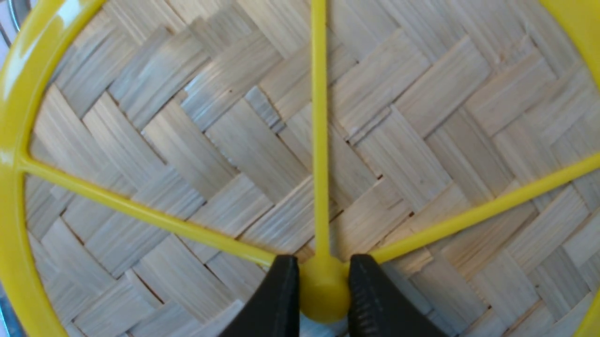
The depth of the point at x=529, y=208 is 12.9 centimeters.
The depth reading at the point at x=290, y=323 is 9.3 centimeters.
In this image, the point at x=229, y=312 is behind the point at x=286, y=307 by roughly 3.7 centimeters.
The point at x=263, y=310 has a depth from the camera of 8.6 centimeters.
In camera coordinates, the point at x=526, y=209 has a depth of 12.9 centimeters.
